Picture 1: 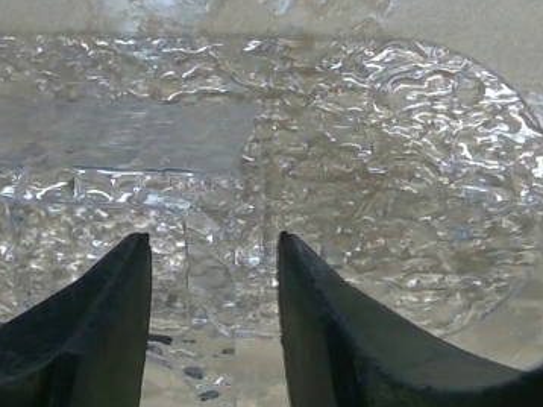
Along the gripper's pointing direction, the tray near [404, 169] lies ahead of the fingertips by 5.6 centimetres.
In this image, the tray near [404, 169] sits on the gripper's right.
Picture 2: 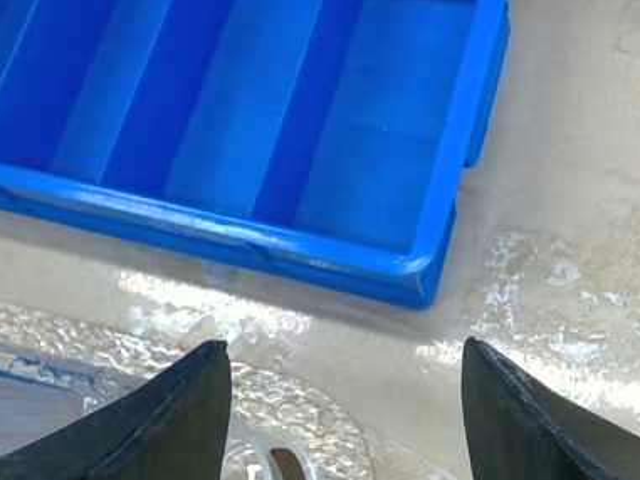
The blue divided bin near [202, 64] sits 29.6 centimetres from the gripper's fingertips.
